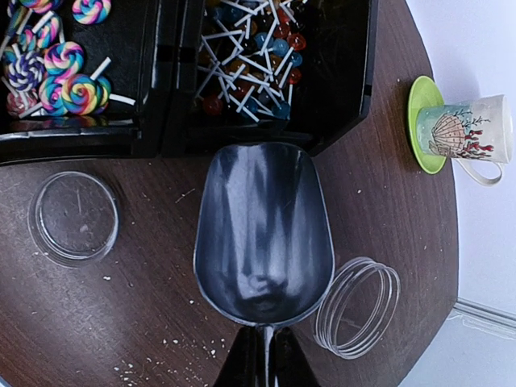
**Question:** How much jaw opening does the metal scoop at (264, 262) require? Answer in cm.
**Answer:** 6.0

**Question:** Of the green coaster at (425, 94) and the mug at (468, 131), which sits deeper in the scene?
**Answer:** green coaster

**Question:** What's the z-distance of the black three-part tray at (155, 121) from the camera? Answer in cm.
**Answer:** 12.4

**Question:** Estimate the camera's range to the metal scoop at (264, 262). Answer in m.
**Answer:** 0.119

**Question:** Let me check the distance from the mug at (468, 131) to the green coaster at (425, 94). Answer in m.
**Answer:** 0.112

